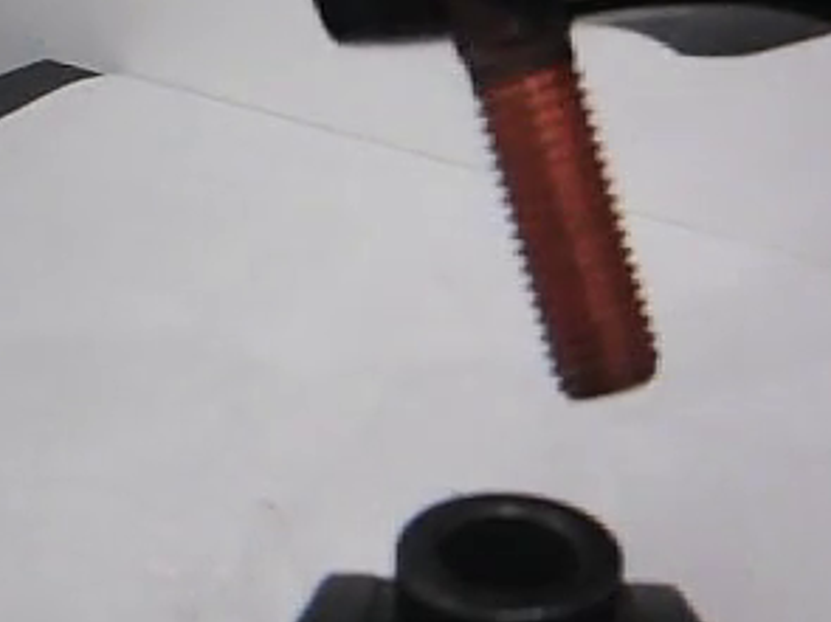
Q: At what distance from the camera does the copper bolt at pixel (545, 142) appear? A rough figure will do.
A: approx. 10 centimeters
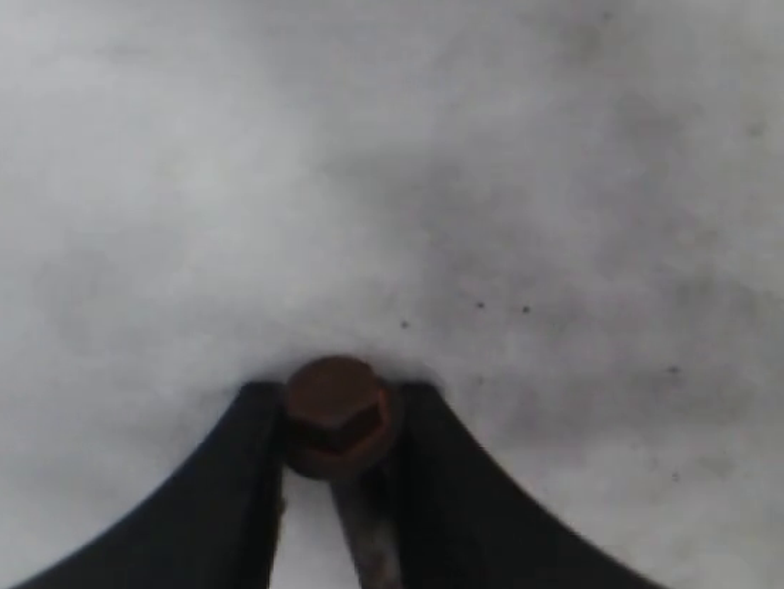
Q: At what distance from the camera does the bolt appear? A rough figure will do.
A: approx. 10 centimeters
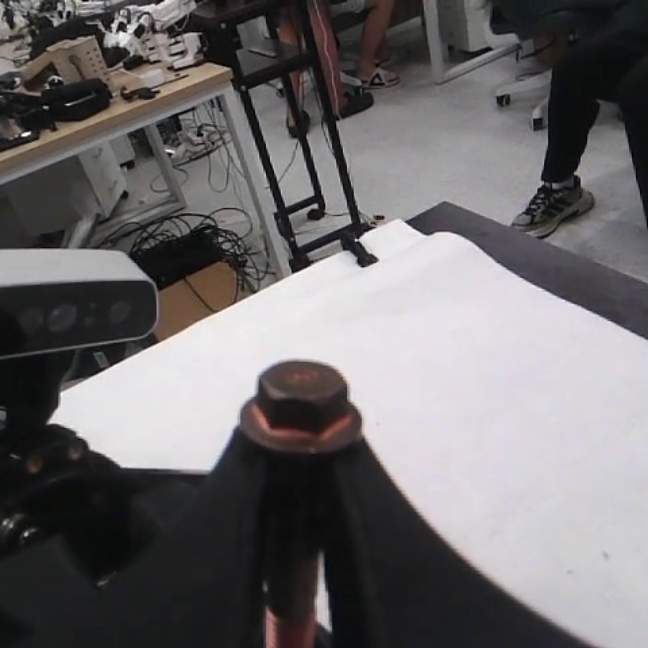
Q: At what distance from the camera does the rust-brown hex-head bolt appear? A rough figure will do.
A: approx. 10 centimeters
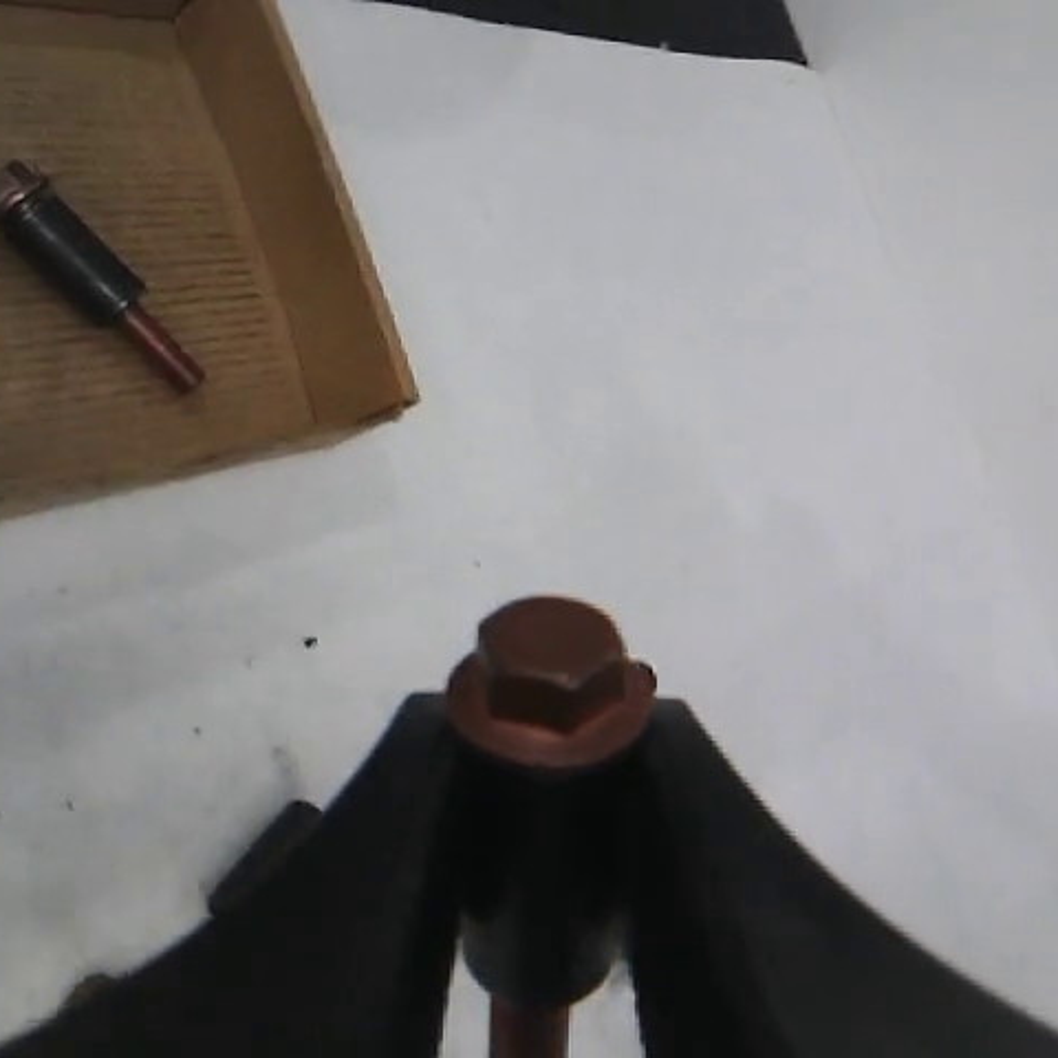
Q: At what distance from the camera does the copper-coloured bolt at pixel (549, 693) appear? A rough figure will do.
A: approx. 10 centimeters
